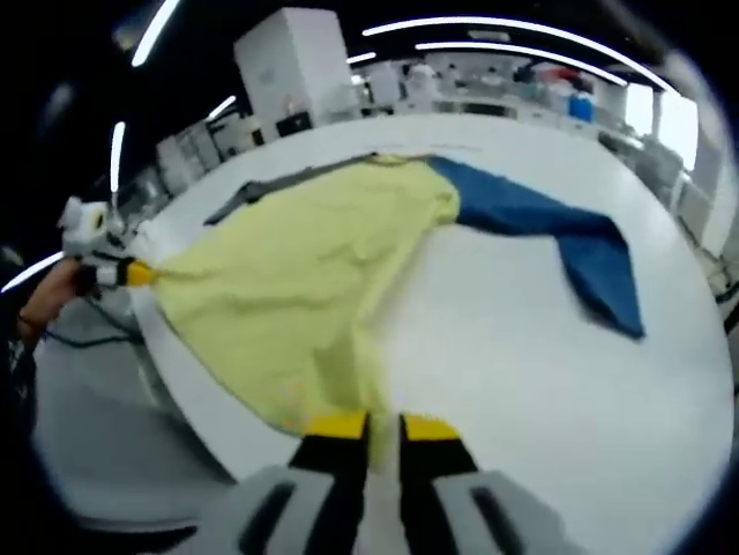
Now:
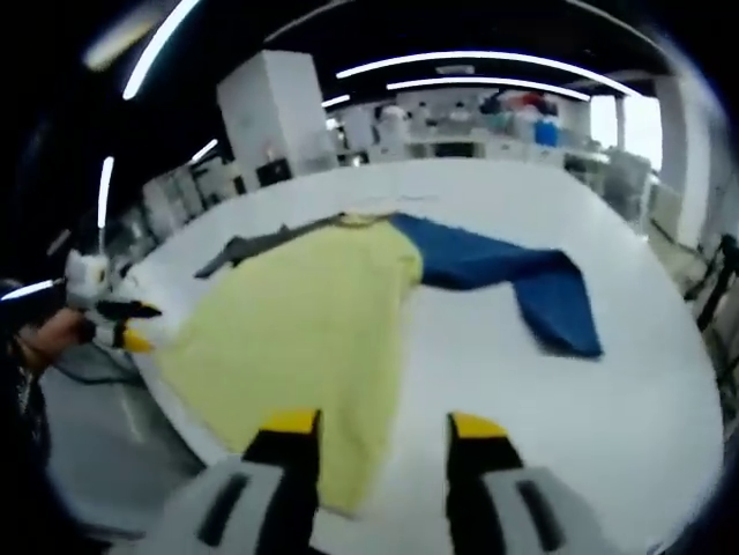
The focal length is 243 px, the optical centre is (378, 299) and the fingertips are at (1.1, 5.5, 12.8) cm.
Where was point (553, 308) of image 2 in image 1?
[598, 274]
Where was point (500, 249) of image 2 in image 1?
[544, 202]
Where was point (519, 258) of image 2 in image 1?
[564, 214]
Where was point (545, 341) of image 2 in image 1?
[587, 308]
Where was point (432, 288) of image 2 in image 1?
[467, 228]
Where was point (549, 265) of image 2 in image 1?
[595, 228]
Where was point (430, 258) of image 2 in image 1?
[468, 199]
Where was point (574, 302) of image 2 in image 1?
[619, 273]
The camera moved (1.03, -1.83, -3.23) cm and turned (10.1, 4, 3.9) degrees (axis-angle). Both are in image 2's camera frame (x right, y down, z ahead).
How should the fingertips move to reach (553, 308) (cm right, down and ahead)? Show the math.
In image 1: (598, 274)
Lens distortion: too large to triangulate
Depth by eye ≈ 19.6 cm
Right of the camera ≈ 17.3 cm
Down from the camera ≈ 0.8 cm
From the fingertips = (right, down, depth) - fingertips = (17.3, 0.8, 19.6) - (1.1, 5.5, 12.8) = (16.2, -4.7, 6.8) cm
Between the fingers? no
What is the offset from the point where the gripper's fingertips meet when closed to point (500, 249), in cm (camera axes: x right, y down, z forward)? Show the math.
In image 1: (544, 202)
Lens distortion: too large to triangulate
Depth by eye ≈ 28.3 cm
Right of the camera ≈ 15.8 cm
Down from the camera ≈ -6.6 cm
From the fingertips = (right, down, depth) - fingertips = (15.8, -6.6, 28.3) - (1.1, 5.5, 12.8) = (14.7, -12.1, 15.5) cm
Between the fingers? no
